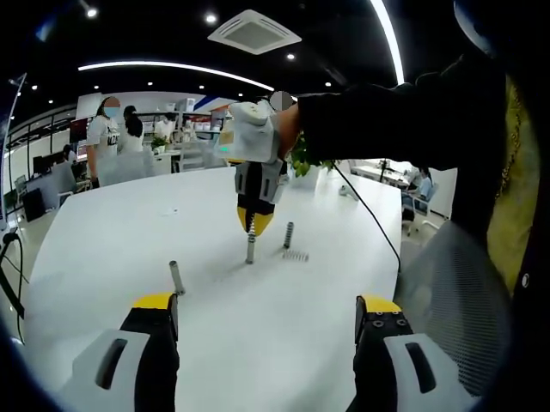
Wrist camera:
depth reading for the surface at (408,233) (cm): 239.5
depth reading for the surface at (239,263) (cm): 32.4
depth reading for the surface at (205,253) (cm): 34.0
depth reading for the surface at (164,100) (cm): 385.0
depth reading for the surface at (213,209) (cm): 54.5
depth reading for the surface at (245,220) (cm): 30.2
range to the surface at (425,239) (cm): 222.2
